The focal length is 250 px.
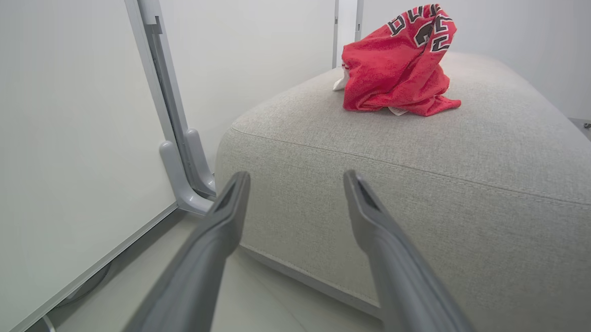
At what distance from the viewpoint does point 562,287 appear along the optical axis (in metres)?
0.217

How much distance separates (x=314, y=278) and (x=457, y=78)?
1.522ft

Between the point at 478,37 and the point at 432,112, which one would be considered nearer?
the point at 432,112

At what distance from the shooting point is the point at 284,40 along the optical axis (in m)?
0.929

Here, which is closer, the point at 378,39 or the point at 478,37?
the point at 378,39

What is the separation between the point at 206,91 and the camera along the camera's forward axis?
2.202 feet

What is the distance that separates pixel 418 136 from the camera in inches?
11.63

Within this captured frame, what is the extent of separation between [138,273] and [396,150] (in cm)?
60.9

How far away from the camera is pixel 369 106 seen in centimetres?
34.9

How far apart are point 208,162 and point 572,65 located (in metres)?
1.406

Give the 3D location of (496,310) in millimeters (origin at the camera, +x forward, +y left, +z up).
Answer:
(257, -220, -160)

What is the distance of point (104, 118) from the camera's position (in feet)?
1.513

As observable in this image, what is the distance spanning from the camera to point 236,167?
1.292 ft

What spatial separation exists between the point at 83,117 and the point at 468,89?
26.22 inches

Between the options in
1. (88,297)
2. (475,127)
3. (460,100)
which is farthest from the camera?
(88,297)

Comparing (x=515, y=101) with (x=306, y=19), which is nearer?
(x=515, y=101)

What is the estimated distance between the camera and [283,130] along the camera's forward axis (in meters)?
0.365

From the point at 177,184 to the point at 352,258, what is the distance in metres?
0.494

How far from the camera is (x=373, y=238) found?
72 millimetres

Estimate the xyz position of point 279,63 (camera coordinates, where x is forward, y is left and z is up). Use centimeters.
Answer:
(94.1, 6.1, 39.7)

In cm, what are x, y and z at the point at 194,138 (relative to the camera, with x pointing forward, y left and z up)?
(66.2, 26.5, 7.3)

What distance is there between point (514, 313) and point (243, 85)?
0.796m

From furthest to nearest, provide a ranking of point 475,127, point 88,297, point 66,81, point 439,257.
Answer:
point 88,297, point 66,81, point 475,127, point 439,257
